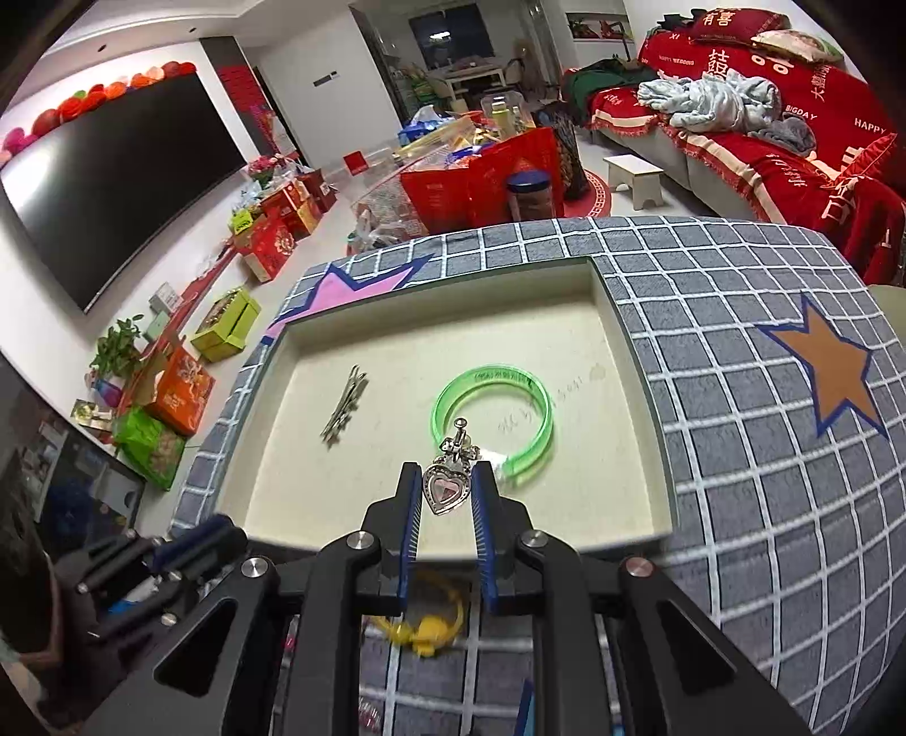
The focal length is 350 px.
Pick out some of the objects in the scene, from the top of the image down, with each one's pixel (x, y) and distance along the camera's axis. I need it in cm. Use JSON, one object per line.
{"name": "white stool", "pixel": [642, 178], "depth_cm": 115.1}
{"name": "red gift bag", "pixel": [476, 195], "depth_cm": 59.6}
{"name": "plastic jar", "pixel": [530, 196], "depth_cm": 58.8}
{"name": "red gift bag", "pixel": [265, 248], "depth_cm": 188.0}
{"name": "silver hair clip", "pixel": [357, 381], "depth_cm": 27.9}
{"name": "green bracelet", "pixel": [463, 385], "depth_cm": 23.3}
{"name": "white shallow box", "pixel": [603, 481], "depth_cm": 17.6}
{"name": "silver hair clip", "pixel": [447, 482], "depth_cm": 13.0}
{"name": "yellow hair tie", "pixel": [433, 633], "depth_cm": 14.7}

